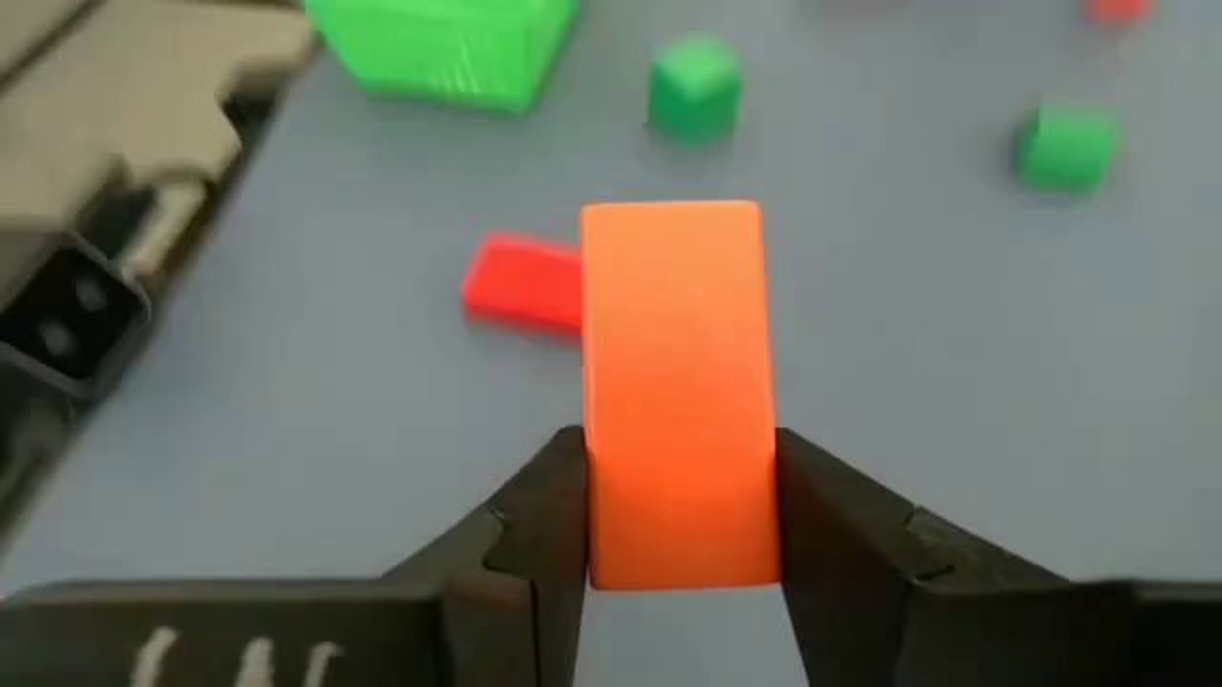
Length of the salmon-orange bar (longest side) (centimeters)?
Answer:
5.6 centimetres
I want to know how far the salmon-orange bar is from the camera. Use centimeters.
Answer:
9.0 centimetres
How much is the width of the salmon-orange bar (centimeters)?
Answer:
2.8 centimetres
